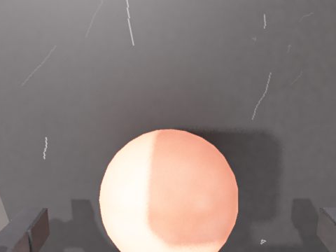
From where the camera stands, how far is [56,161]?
0.16 meters

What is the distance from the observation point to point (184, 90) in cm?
15.7

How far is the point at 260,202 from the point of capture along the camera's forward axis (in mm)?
176

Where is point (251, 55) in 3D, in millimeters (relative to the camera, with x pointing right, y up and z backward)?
(38, 32, -154)

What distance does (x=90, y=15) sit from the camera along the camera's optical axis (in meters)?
0.14

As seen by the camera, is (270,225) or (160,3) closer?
(160,3)

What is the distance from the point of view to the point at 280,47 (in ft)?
0.50

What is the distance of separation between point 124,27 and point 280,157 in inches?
3.88

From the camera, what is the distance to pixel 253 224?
0.589 ft

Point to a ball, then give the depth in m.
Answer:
(168, 195), 0.113 m

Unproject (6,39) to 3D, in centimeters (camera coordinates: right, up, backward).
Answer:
(-7.0, 3.8, -14.6)

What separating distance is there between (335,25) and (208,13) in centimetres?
5.8

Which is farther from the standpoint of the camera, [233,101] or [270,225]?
[270,225]

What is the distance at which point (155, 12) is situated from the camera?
146 mm

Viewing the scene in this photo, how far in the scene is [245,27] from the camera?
5.91 inches

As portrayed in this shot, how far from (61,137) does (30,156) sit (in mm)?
18

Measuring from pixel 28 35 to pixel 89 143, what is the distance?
0.06m
